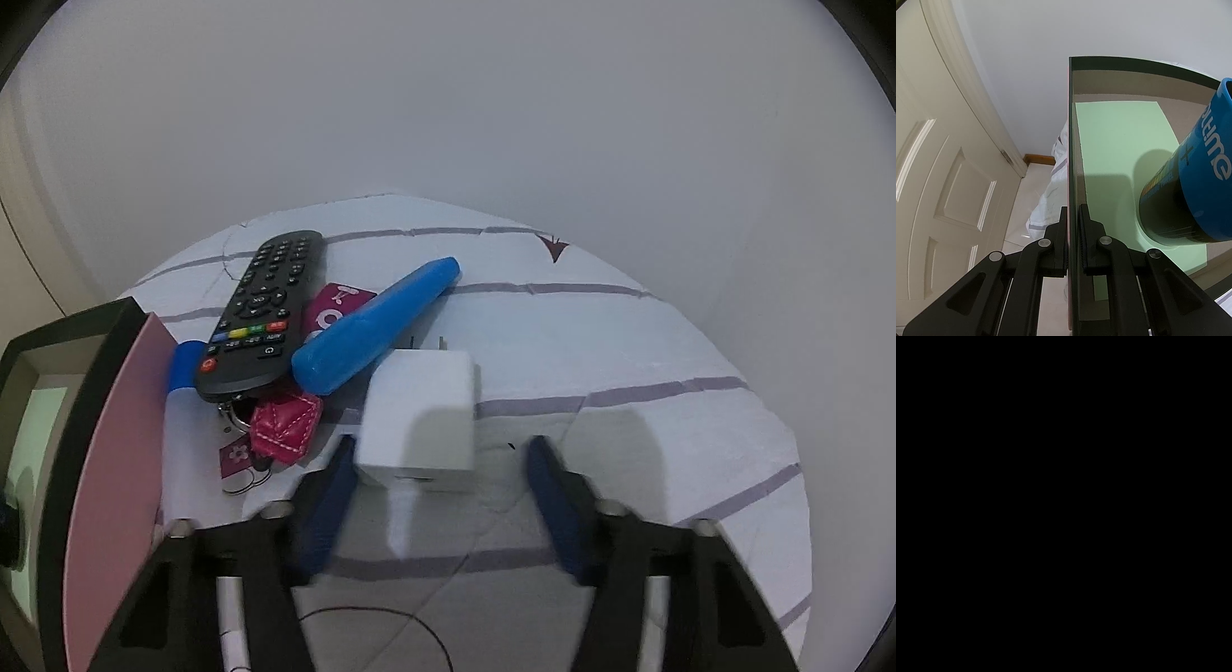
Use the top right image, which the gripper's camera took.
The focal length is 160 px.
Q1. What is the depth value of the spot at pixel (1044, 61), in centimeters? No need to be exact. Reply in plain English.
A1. The spot at pixel (1044, 61) appears at a camera distance of 51 centimeters.

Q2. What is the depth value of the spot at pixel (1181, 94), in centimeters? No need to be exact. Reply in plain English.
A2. The spot at pixel (1181, 94) appears at a camera distance of 19 centimeters.

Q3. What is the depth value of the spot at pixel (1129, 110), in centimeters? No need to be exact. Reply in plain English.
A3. The spot at pixel (1129, 110) appears at a camera distance of 20 centimeters.

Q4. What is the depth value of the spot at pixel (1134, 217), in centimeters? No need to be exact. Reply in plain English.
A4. The spot at pixel (1134, 217) appears at a camera distance of 14 centimeters.

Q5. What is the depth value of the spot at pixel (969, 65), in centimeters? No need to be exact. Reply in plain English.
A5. The spot at pixel (969, 65) appears at a camera distance of 52 centimeters.

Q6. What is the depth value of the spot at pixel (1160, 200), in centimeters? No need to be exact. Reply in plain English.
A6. The spot at pixel (1160, 200) appears at a camera distance of 10 centimeters.

